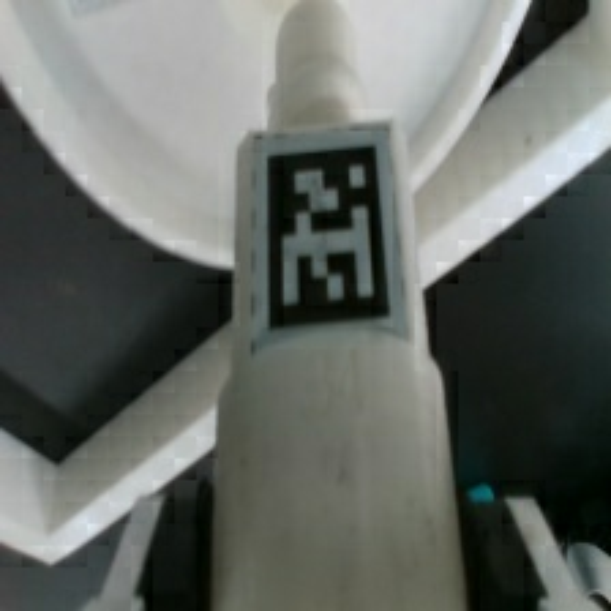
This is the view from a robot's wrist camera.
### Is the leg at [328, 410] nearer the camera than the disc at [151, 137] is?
Yes

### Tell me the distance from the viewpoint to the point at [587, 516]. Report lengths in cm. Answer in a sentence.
Relative to the camera, the point at [587, 516] sits at a depth of 50.6 centimetres.

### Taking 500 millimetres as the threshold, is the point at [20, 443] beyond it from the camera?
No

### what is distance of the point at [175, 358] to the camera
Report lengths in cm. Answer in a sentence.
The depth of the point at [175, 358] is 27.1 centimetres.

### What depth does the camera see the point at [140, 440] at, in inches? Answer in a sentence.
Along the camera's viewing axis, the point at [140, 440] is 10.7 inches out.

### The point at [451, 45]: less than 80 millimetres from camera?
No

